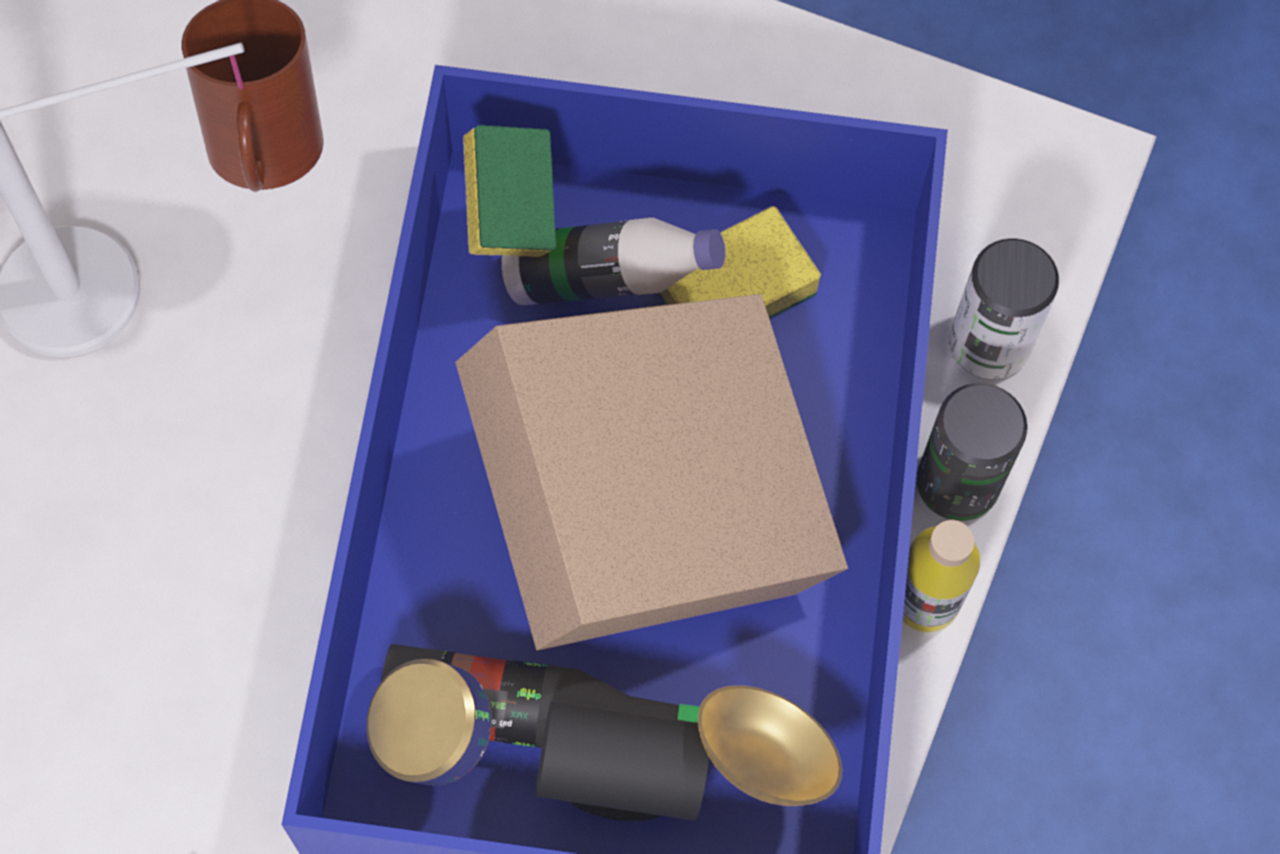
In this photo, does the mug located at (x=258, y=114) lie less than 1.9 m from the point the shot was taken from? Yes or no? yes
Which is nearest the camera out of the spot at pixel (x=604, y=457) and the spot at pixel (x=1254, y=758)? the spot at pixel (x=604, y=457)
What depth does the camera see the can located at (x=971, y=451) at (m)? 1.56 m
Quick one: depth of the spot at pixel (x=417, y=674) (m)? 1.51 m
camera to the spot at pixel (x=477, y=384) distance pls
In m, please. 1.55 m
What depth does the camera see the spot at pixel (x=979, y=260) at (m)? 1.62 m
The mug located at (x=258, y=114) is how far from the can located at (x=971, y=451) (m)? 0.56 m
How far away does the spot at pixel (x=539, y=693) sit from the point where this was shot (m)? 1.55 m
